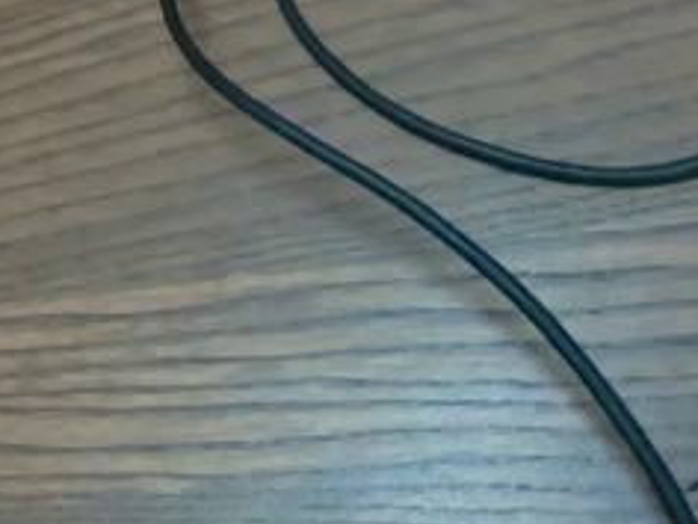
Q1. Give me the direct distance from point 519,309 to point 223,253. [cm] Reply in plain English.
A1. The 3D distance between point 519,309 and point 223,253 comes to 8.0 cm.

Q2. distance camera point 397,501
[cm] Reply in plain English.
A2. As far as I can tell, point 397,501 is 23.9 cm from the camera.

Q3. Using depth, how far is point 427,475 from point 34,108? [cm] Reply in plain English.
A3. The estimated distance from point 34,108 to point 427,475 is 16.1 cm.

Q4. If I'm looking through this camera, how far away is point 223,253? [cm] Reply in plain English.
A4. As far as I can tell, point 223,253 is 26.5 cm from the camera.

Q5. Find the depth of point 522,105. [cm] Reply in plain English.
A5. From the lens, point 522,105 is about 26.7 cm away.

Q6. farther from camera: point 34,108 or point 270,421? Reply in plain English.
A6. Between point 34,108 and point 270,421, the greater distance from the camera belongs to point 34,108.

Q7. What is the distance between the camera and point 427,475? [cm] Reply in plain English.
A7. From where the picture was taken, point 427,475 is about 24.0 cm away.

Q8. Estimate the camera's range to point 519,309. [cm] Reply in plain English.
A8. Point 519,309 is at a depth of 24.9 cm.

